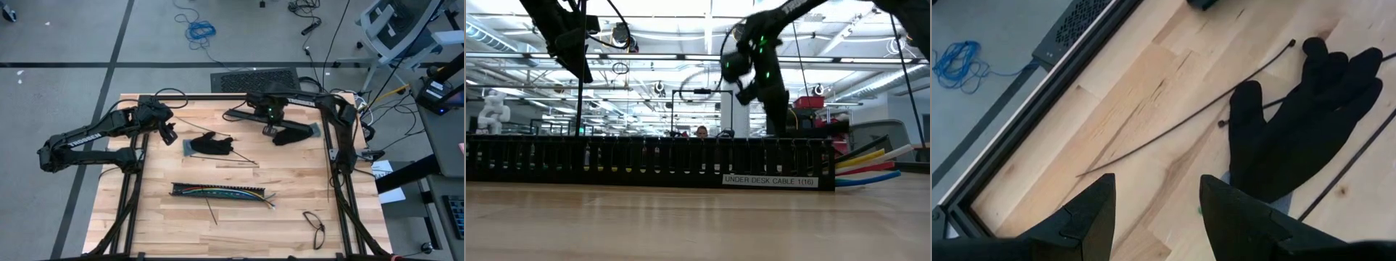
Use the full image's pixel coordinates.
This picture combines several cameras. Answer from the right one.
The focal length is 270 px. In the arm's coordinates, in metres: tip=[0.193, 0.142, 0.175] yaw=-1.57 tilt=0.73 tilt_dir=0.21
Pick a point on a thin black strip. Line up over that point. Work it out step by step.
Thin black strip: at (1186, 120)
Going straight down, the gripper lands at: (1180, 223)
Offset right in the picture: about 0.015 m
Offset up in the picture: about 0.114 m
Picture right, in the arm's axes = (cos(yaw), sin(yaw)) = (cos(-1.57), sin(-1.57)) = (0.001, -1.000)
Picture up, in the arm's axes = (-sin(yaw), cos(yaw)) = (1.000, 0.001)
Move = offset right * picture right + offset up * picture up = 0.015 * (0.001, -1.000) + 0.114 * (1.000, 0.001) = (0.114, -0.015) m
Goal = tip + move = (0.193, 0.142) + (0.114, -0.015) = (0.307, 0.127) m
Distance to move = sqrt(0.114^2 + (-0.015)^2) = 0.115 m
Lined up to begin with (within 0.02 m)? 0.115 >= 0.02, so no
